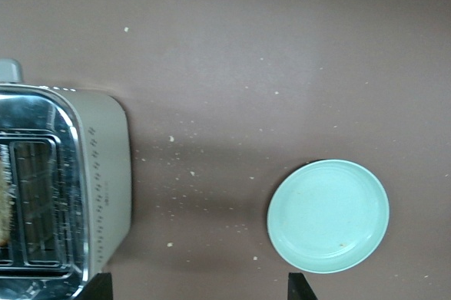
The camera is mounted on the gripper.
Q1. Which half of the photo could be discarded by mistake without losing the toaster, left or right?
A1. right

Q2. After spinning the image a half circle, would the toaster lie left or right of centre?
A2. right

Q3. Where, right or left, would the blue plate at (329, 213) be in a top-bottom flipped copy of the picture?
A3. right

